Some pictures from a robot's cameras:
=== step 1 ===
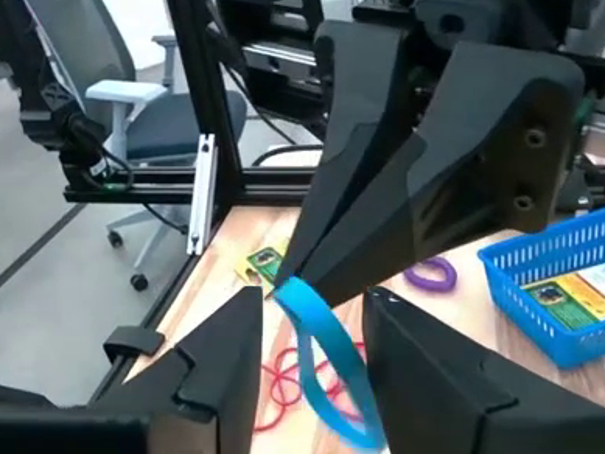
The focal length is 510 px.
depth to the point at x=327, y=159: 0.14 m.
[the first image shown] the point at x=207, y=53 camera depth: 0.58 m.
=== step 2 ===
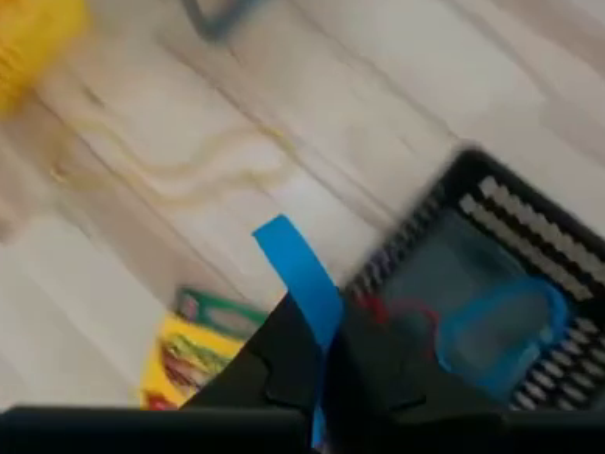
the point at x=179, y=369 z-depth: 0.27 m.
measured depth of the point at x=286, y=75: 0.30 m.
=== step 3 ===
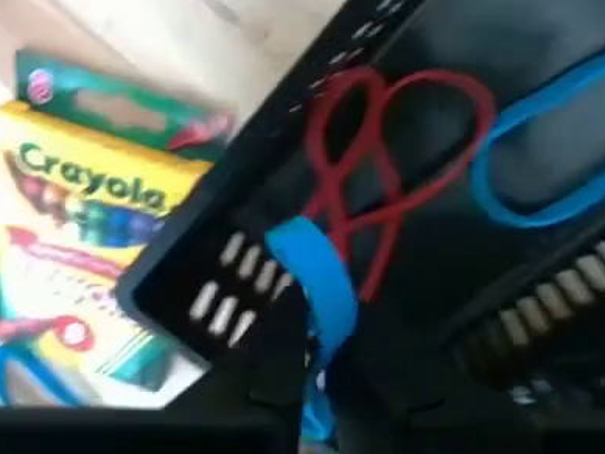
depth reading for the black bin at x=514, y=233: 0.16 m.
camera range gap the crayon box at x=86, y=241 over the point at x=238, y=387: 0.11 m.
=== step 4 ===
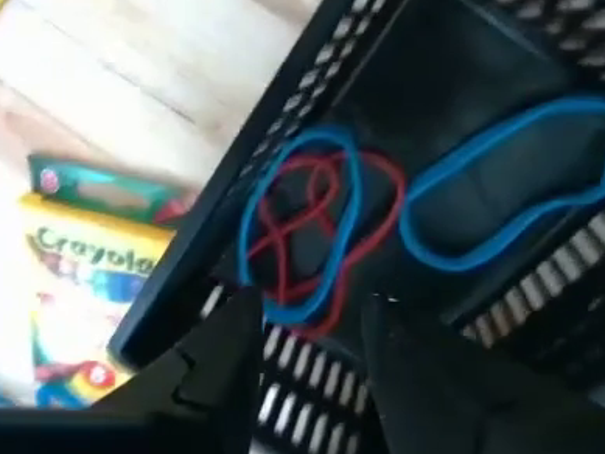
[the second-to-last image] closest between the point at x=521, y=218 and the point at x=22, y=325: The point at x=521, y=218.
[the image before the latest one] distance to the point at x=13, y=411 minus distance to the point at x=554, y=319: -0.12 m.
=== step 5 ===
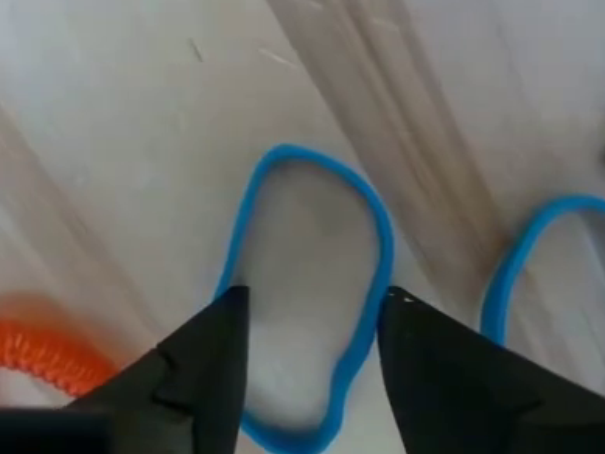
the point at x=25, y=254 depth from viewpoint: 0.09 m.
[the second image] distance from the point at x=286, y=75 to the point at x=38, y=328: 0.21 m.
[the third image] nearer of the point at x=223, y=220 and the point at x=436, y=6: The point at x=436, y=6.
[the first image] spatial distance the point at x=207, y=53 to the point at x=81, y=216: 2.14 m.
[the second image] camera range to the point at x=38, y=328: 0.28 m.
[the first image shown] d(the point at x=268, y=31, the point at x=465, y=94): 0.10 m.
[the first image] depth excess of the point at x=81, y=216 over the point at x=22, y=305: 0.54 m.
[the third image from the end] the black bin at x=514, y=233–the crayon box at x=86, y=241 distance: 0.14 m.
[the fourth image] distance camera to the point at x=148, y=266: 0.19 m.
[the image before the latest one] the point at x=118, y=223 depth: 0.19 m.
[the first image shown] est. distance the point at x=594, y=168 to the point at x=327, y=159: 0.56 m.
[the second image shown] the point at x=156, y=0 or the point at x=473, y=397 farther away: The point at x=156, y=0.
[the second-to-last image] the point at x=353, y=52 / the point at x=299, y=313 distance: 0.10 m.
